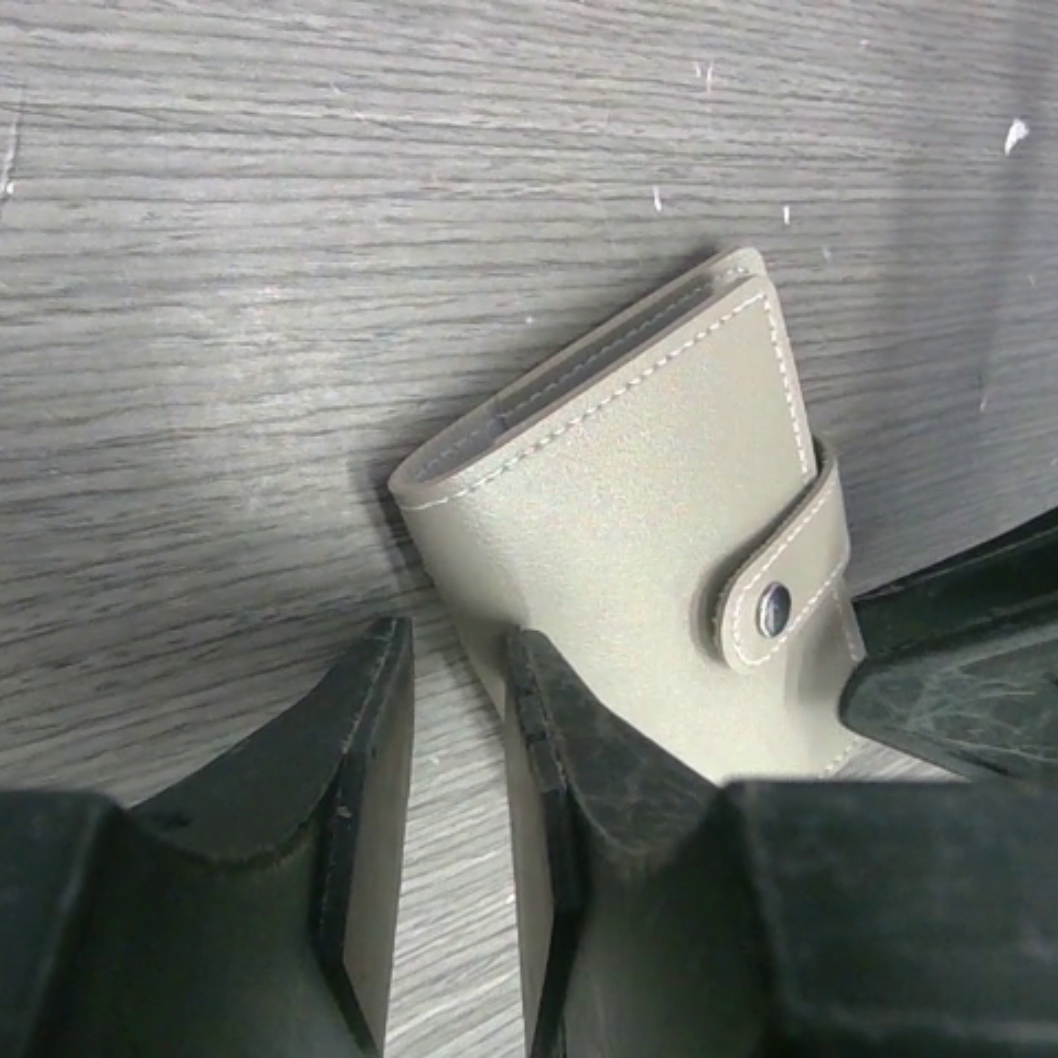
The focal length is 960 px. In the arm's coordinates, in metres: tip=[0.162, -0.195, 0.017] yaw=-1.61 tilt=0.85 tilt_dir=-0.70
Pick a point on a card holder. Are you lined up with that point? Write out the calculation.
Card holder: pixel (622, 505)
Where the gripper would land, going straight down: (449, 648)
Offset right in the image: about 0.024 m
Offset up in the image: about 0.022 m
Image right, in the arm's axes = (cos(yaw), sin(yaw)) = (cos(-1.61), sin(-1.61)) = (-0.039, -0.999)
Image up, in the arm's axes = (-sin(yaw), cos(yaw)) = (0.999, -0.039)
Move = offset right * image right + offset up * image up = 0.024 * (-0.039, -0.999) + 0.022 * (0.999, -0.039) = (0.021, -0.025) m
Goal = tip + move = (0.162, -0.195) + (0.021, -0.025) = (0.183, -0.220) m
Length of the move = sqrt(0.021^2 + (-0.025)^2) = 0.033 m
Lined up (within 0.02 m)? 0.033 >= 0.02, so no
